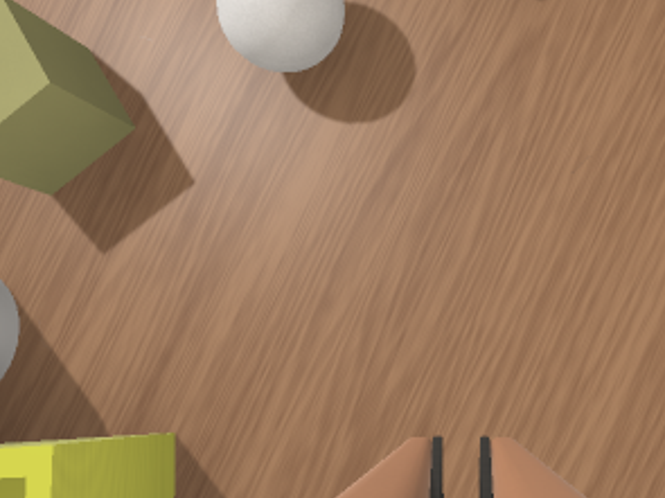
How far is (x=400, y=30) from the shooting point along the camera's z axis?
0.242 m

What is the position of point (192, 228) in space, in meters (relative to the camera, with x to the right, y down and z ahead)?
(-0.046, -0.007, 0.258)

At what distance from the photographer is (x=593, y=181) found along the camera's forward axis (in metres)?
0.208

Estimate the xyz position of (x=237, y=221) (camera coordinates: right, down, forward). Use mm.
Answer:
(-31, -9, 252)

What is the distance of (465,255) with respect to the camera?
219mm

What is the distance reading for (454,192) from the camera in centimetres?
22.4

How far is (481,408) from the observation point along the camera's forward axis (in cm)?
20.8

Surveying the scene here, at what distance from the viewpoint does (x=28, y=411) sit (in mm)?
270

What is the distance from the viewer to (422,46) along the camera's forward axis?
238 mm

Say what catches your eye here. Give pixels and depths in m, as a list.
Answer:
- block [19,98]: 0.242 m
- ball [280,5]: 0.218 m

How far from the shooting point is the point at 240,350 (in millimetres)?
243
